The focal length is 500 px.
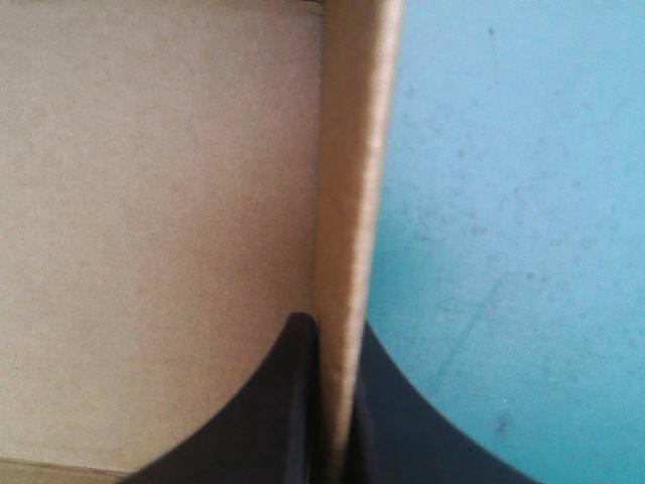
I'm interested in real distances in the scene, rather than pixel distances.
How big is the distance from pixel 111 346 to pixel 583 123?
7.55 inches

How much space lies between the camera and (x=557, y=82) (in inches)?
7.12

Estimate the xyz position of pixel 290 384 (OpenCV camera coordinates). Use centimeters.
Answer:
(-0.5, 2.9, 8.6)

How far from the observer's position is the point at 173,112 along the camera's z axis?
169 mm

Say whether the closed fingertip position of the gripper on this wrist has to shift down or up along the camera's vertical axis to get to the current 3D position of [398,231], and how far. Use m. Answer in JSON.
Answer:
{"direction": "up", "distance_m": 0.027}

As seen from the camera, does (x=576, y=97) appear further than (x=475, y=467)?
Yes

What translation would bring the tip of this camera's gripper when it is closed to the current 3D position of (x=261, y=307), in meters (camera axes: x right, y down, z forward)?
(-0.023, 0.000, 0.058)

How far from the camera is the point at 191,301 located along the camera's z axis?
0.182 meters

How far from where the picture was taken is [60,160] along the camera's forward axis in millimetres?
174

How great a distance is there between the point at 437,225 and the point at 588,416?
0.315ft

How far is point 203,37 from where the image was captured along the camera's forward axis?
16.4 centimetres

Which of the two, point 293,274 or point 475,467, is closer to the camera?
point 475,467

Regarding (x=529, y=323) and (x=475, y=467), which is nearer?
(x=475, y=467)

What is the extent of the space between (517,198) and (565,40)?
0.058 m

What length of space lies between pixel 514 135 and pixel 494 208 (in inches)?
1.08

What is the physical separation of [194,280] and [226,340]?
0.083 feet

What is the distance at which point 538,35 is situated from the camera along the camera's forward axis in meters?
0.179

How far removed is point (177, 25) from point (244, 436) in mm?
137

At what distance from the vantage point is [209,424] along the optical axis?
74 millimetres

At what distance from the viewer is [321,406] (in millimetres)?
101

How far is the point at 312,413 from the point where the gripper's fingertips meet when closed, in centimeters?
2.2

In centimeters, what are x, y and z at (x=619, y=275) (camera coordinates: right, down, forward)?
(11.2, 2.2, 18.9)

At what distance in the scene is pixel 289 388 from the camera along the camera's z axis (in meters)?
0.085

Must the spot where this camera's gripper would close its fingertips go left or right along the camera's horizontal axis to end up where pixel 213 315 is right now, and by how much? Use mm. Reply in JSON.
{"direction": "left", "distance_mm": 41}

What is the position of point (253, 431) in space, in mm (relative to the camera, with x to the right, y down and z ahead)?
(-10, 30, 72)
